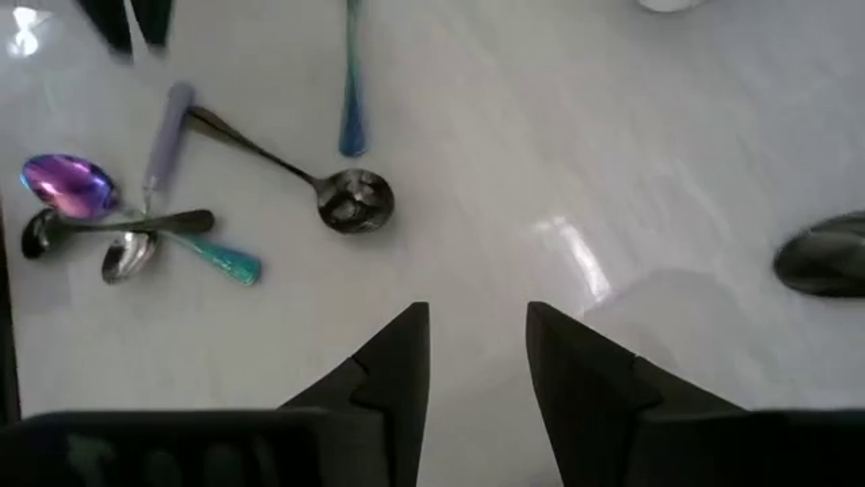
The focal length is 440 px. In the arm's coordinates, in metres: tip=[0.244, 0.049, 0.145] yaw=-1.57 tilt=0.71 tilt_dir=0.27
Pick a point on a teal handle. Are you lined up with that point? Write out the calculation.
Teal handle: pixel (235, 263)
Where the gripper would land if it went straight down: (518, 361)
Offset right in the picture ≈ -0.182 m
Offset up in the picture ≈ 0.065 m
Picture right, in the arm's axes = (cos(yaw), sin(yaw)) = (cos(-1.57), sin(-1.57)) = (0.001, -1.000)
Picture up, in the arm's axes = (-sin(yaw), cos(yaw)) = (1.000, 0.001)
Move = offset right · picture right + offset up · picture up = -0.182 · (0.001, -1.000) + 0.065 · (1.000, 0.001) = (0.065, 0.182) m
Target = tip + move = (0.244, 0.049) + (0.065, 0.182) = (0.309, 0.231) m
Distance to move = √(0.065² + 0.182²) = 0.193 m
Lined up (within 0.02 m)? 0.193 ≥ 0.02, so no
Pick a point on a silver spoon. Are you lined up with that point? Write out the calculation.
Silver spoon: pixel (356, 194)
Where the gripper would land if it went straight down: (518, 361)
Offset right in the picture ≈ -0.087 m
Offset up in the picture ≈ 0.095 m
Picture right, in the arm's axes = (cos(yaw), sin(yaw)) = (cos(-1.57), sin(-1.57)) = (0.001, -1.000)
Picture up, in the arm's axes = (-sin(yaw), cos(yaw)) = (1.000, 0.001)
Move = offset right · picture right + offset up · picture up = -0.087 · (0.001, -1.000) + 0.095 · (1.000, 0.001) = (0.095, 0.087) m
Target = tip + move = (0.244, 0.049) + (0.095, 0.087) = (0.339, 0.136) m
Distance to move = √(0.095² + 0.087²) = 0.129 m
Lined up (within 0.02 m)? 0.129 ≥ 0.02, so no
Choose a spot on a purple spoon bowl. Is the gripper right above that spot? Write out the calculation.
Purple spoon bowl: pixel (61, 176)
Where the gripper would land if it went straight down: (518, 361)
Offset right in the picture ≈ -0.315 m
Offset up in the picture ≈ 0.130 m
Picture right, in the arm's axes = (cos(yaw), sin(yaw)) = (cos(-1.57), sin(-1.57)) = (0.001, -1.000)
Picture up, in the arm's axes = (-sin(yaw), cos(yaw)) = (1.000, 0.001)
Move = offset right · picture right + offset up · picture up = -0.315 · (0.001, -1.000) + 0.130 · (1.000, 0.001) = (0.130, 0.315) m
Target = tip + move = (0.244, 0.049) + (0.130, 0.315) = (0.374, 0.364) m
Distance to move = √(0.130² + 0.315²) = 0.341 m
Lined up (within 0.02 m)? 0.341 ≥ 0.02, so no
